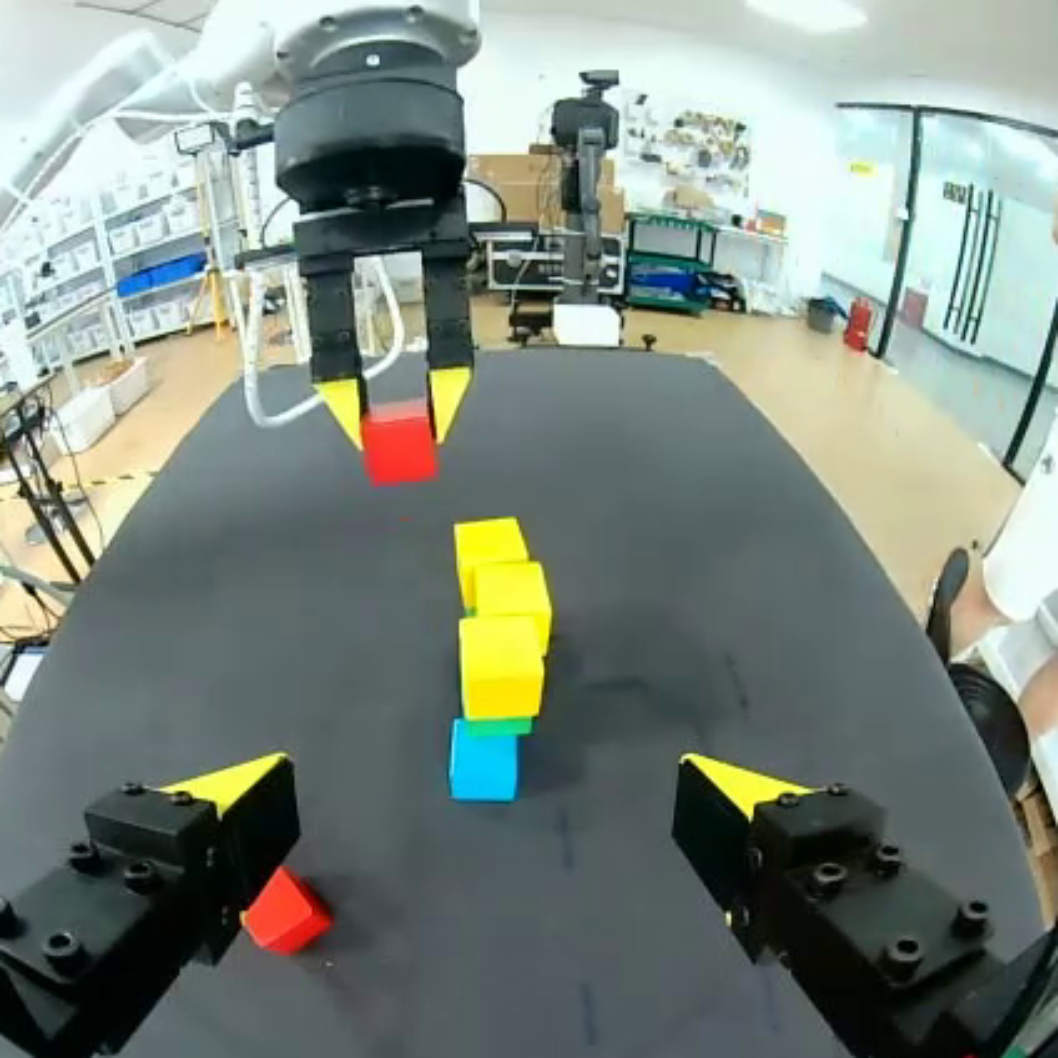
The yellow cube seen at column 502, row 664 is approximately 3.0 cm in width.
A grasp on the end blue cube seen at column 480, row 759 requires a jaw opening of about 3.0 cm.
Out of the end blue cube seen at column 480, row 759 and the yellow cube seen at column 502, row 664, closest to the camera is the yellow cube.
